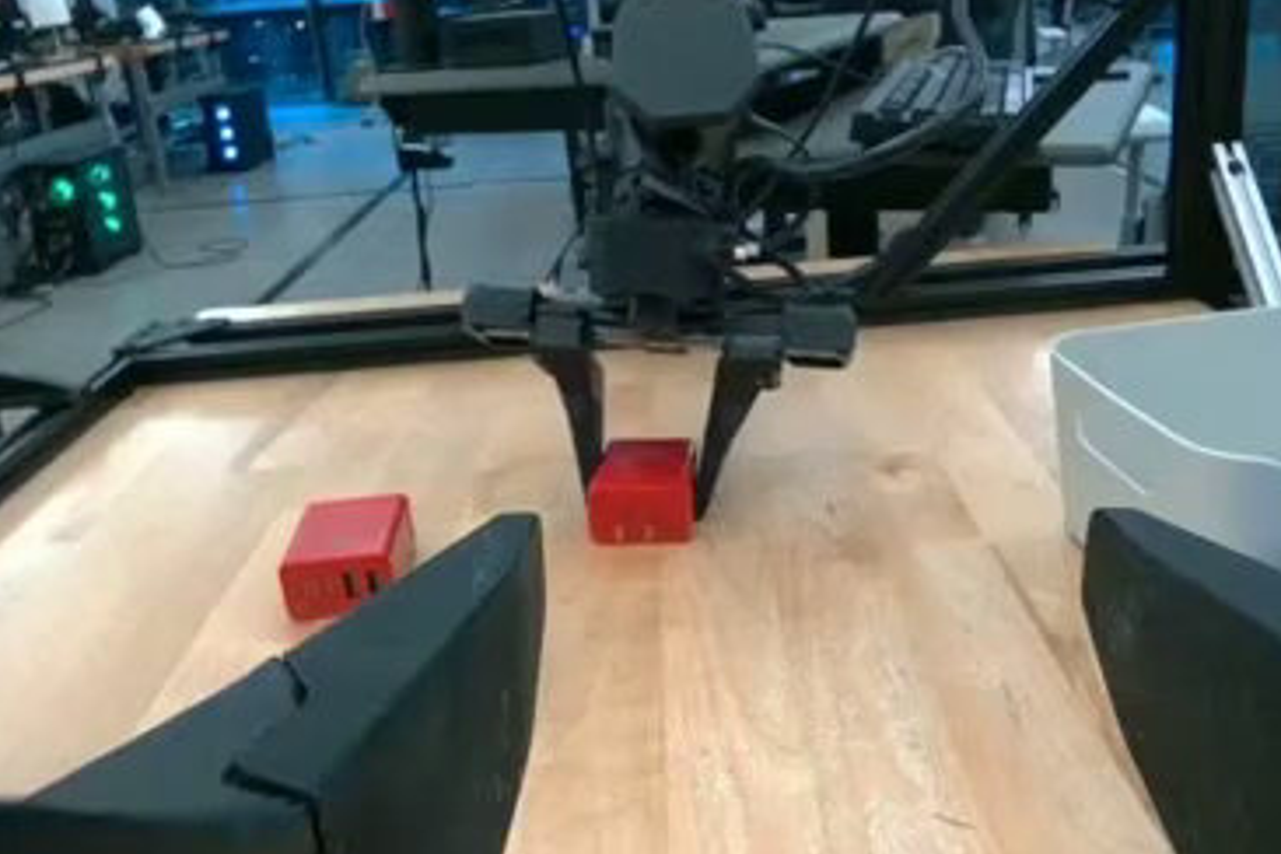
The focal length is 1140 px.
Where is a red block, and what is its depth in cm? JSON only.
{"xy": [645, 477], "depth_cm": 51.5}
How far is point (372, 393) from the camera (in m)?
0.72
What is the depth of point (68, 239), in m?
4.63
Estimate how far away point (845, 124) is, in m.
1.06
